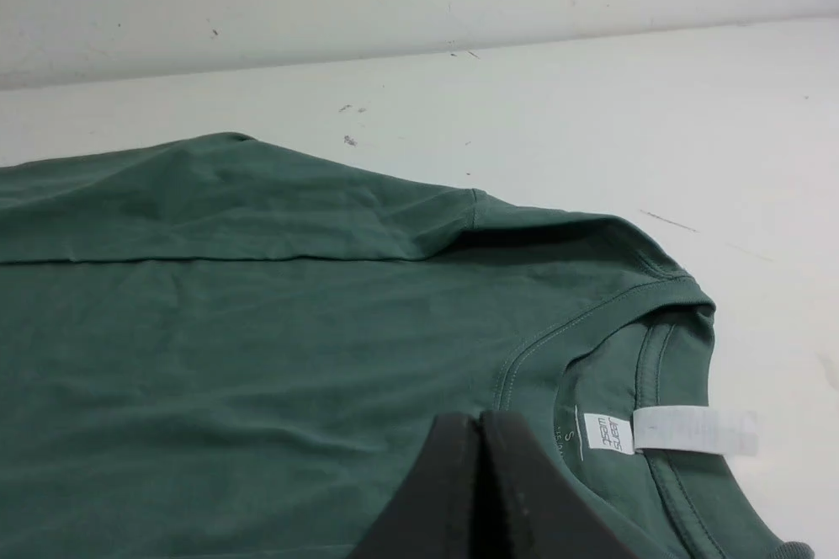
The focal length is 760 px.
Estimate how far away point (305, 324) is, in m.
0.381
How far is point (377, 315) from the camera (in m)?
0.384
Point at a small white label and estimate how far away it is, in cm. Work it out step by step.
Position in the image: (608, 433)
Edges: (586, 429), (632, 437)
Size in the image = √((632 - 586)² + (437 - 429)²) = 47 px
True size ≈ 1.8 cm
Depth = focal length × true size / size in the image = 760 × 1.8 / 47 = 29.1 cm
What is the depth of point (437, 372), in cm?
34.8
